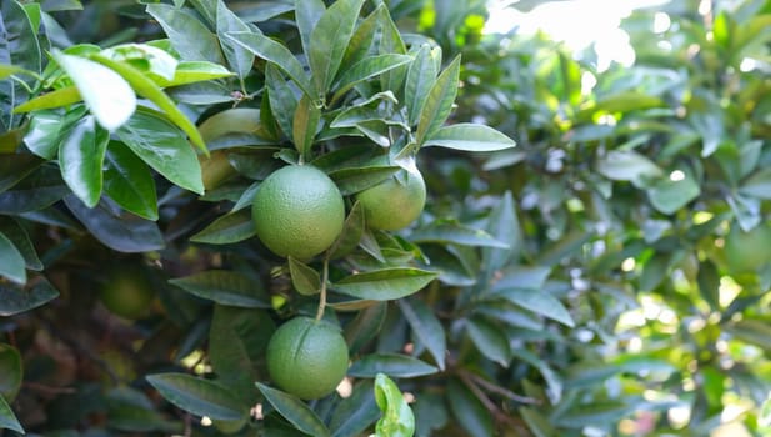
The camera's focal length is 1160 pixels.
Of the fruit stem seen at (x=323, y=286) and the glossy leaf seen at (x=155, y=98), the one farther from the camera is the fruit stem.
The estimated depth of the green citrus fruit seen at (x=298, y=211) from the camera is 83.2 centimetres.
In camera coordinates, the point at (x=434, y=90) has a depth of 85.7 centimetres.
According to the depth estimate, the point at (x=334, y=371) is 88.6 centimetres from the camera.
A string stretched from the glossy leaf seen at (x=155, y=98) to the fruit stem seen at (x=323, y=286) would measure 25.3 centimetres.
